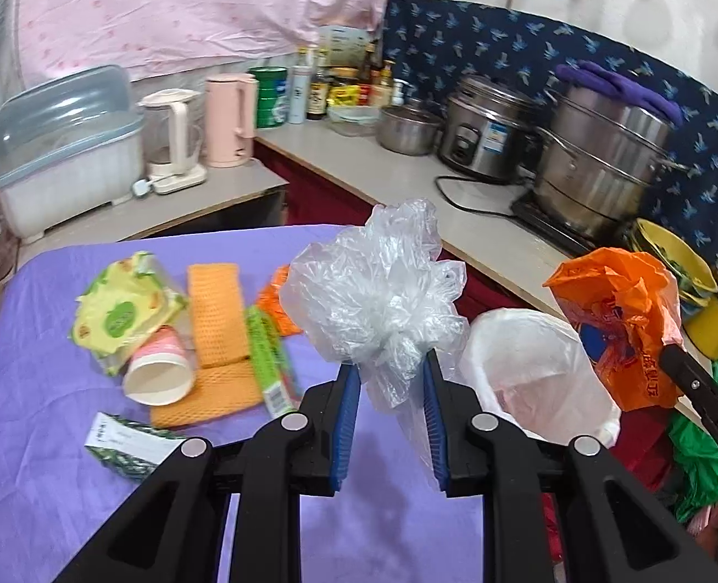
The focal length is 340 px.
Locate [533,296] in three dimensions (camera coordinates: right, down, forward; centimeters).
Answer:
(28.5, 1.1, 50.2)

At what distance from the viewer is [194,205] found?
2.193 ft

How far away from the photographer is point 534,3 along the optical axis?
687mm

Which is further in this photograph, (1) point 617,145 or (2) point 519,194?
(2) point 519,194

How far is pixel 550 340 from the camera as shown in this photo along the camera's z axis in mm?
489

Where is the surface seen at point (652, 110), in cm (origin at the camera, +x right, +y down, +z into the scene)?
(53.7, -32.8, 37.4)

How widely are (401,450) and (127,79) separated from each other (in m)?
0.89

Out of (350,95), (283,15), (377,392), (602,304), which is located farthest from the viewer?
(350,95)

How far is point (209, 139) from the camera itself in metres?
0.77

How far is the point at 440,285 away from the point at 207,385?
0.31m

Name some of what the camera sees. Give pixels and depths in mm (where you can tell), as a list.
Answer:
- white-lined bin (536, 369): 523 mm
- purple table (58, 462)
- clear bag (382, 286)

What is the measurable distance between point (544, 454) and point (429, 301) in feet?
0.23

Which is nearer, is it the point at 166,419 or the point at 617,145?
the point at 166,419

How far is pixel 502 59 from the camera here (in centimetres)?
80.3

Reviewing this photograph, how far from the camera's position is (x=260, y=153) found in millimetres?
897

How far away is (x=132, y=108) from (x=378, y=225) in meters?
0.78

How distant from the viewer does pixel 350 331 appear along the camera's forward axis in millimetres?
115

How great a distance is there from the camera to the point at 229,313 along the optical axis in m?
0.38
